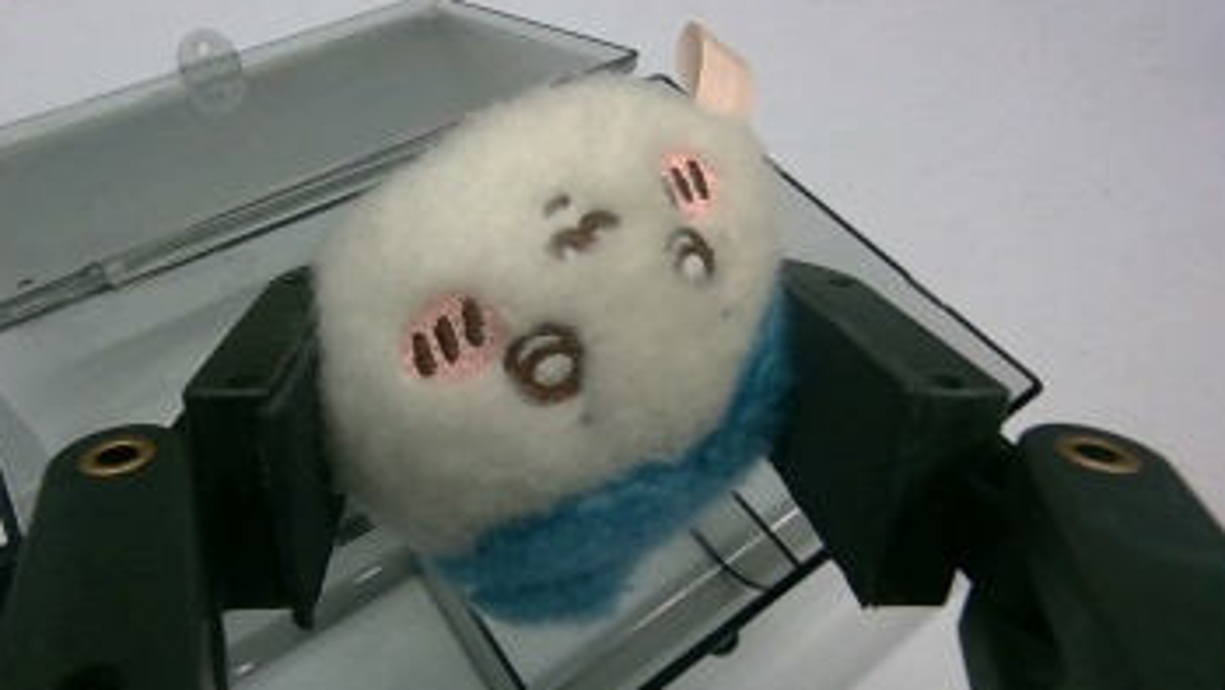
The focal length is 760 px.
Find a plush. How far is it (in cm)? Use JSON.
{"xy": [551, 323], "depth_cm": 7.4}
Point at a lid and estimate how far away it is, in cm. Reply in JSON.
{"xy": [106, 187], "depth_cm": 23.7}
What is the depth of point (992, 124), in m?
0.287
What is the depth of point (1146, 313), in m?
0.233
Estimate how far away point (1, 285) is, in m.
0.212
